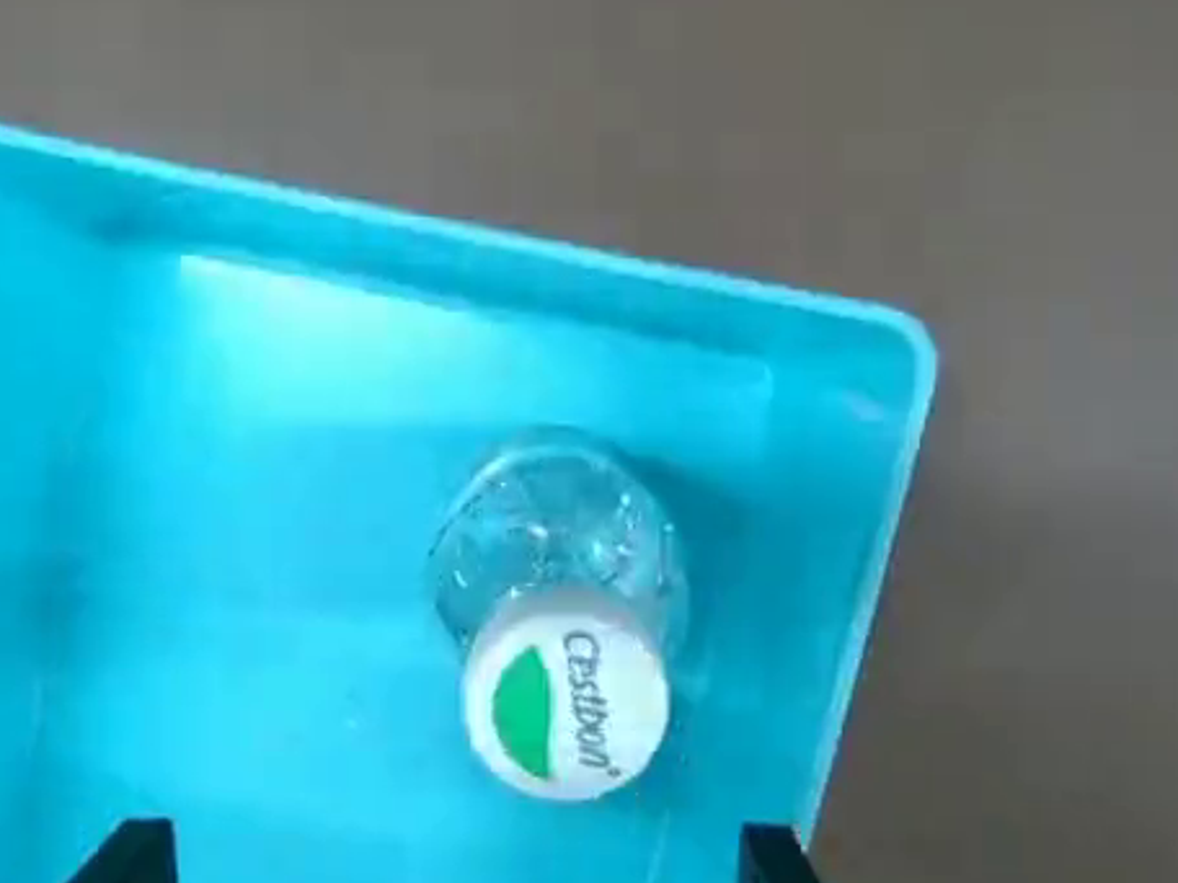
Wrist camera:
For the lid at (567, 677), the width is 0.031 m.
